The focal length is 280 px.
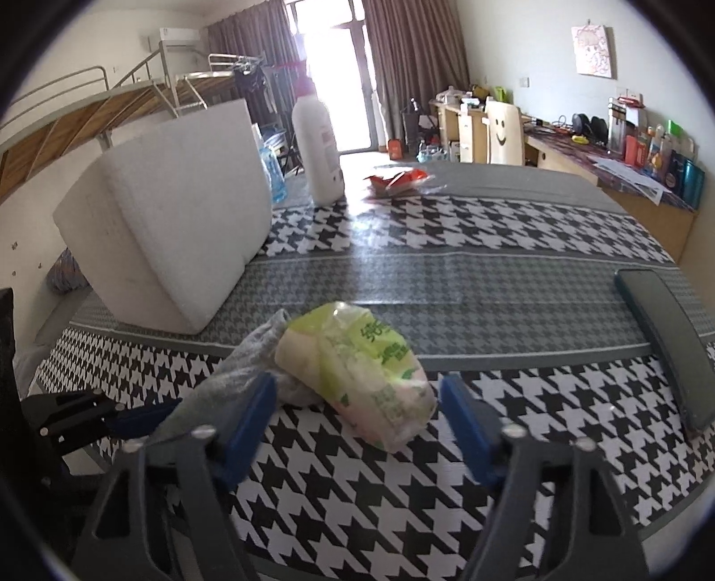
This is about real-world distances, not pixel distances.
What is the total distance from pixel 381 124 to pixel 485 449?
3932mm

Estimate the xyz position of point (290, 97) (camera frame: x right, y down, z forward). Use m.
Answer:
(-0.885, -2.694, 2.734)

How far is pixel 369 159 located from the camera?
312.1 centimetres

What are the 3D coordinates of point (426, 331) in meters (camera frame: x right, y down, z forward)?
(0.042, 0.017, 0.168)

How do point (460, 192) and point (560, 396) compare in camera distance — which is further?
point (460, 192)

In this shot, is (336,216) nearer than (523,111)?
Yes

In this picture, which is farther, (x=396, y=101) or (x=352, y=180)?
(x=396, y=101)

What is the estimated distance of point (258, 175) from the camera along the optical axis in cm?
25.2

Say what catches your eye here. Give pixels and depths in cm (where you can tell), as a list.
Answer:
- dark flat case (670, 344)
- green tissue pack (358, 371): 11.9 cm

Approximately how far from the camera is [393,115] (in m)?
2.869

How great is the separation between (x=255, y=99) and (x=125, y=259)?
4.018 m

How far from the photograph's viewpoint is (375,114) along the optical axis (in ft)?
9.989

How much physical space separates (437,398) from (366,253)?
0.147 metres

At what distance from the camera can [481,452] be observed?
0.066 meters

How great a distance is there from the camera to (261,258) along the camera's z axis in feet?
0.869

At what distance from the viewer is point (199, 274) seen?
188mm

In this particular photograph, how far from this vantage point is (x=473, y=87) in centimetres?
194.8

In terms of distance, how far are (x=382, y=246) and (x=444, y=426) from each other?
0.169m
